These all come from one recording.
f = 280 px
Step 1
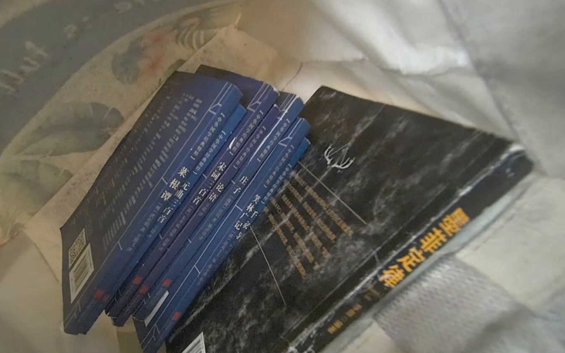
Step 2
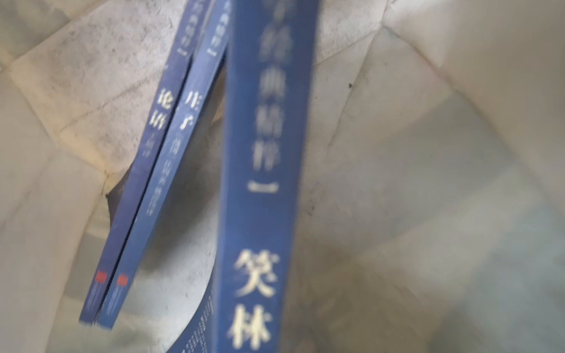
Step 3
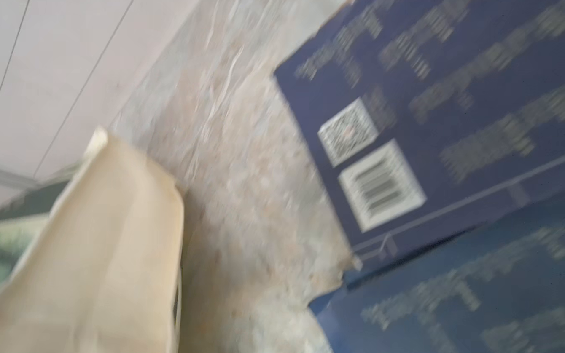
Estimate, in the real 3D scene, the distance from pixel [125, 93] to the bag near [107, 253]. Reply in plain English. Going straight from pixel [125, 93] to the bag near [107, 253] covers 45.9 cm.
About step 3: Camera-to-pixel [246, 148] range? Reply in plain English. The picture puts pixel [246, 148] at a depth of 32.4 cm.
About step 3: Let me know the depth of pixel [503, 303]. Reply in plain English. The picture puts pixel [503, 303] at a depth of 14.0 cm.
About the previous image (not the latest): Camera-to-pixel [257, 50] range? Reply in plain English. Pixel [257, 50] is at a depth of 4.5 cm.
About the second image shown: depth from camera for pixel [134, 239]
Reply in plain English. From the lens, pixel [134, 239] is about 12.4 cm away.
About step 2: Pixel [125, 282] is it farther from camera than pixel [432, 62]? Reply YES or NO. NO
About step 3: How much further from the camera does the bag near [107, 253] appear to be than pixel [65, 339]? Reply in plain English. The offset in depth of the bag near [107, 253] relative to pixel [65, 339] is 5.3 cm.
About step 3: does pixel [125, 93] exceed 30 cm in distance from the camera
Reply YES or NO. YES
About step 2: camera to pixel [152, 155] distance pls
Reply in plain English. Along the camera's viewing axis, pixel [152, 155] is 11.9 cm out.
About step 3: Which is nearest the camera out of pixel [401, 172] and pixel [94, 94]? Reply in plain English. Checking pixel [401, 172] against pixel [94, 94], the one with less depth is pixel [401, 172].
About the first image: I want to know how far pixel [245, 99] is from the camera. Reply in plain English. From where the picture was taken, pixel [245, 99] is about 19.0 cm away.
